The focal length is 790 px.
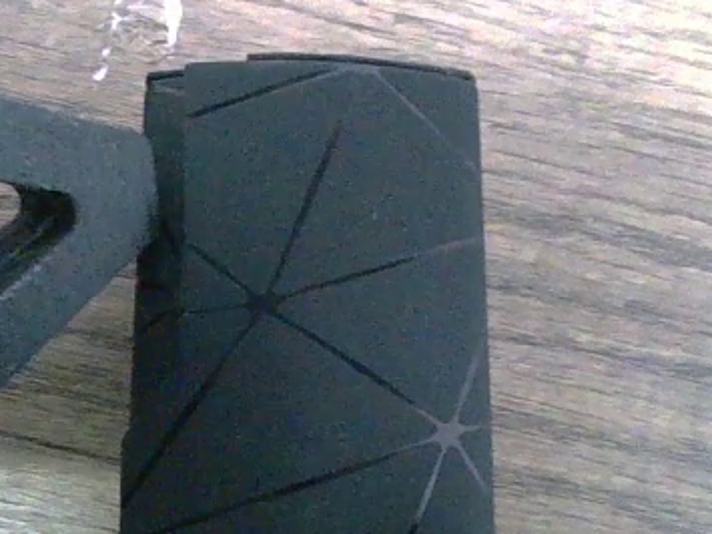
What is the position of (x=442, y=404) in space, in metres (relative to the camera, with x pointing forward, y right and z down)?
(0.105, 0.011, 0.018)

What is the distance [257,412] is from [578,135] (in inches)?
3.65

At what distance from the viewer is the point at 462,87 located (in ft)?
0.390

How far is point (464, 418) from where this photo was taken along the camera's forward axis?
105 mm

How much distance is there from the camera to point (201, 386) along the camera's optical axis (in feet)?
0.325

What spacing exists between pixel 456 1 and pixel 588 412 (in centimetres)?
8.3

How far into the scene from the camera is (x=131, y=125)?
0.467 ft

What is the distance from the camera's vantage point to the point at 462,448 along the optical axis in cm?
10.4

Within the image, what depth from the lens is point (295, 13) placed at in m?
0.154

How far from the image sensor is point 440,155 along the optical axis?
115mm

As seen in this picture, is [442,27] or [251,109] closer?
[251,109]

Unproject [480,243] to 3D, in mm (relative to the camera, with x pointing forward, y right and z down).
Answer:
(115, 17, -3)

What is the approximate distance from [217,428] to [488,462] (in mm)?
37

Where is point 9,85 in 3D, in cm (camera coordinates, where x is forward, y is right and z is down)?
(14.0, -6.4, -3.4)

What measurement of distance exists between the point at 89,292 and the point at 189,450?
0.081 ft

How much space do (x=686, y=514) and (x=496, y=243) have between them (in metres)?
0.060

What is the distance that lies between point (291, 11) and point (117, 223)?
6.9 cm

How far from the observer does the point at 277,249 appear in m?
0.106

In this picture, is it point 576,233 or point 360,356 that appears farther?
point 576,233

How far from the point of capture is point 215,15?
0.494 ft

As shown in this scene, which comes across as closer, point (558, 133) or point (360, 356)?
point (360, 356)
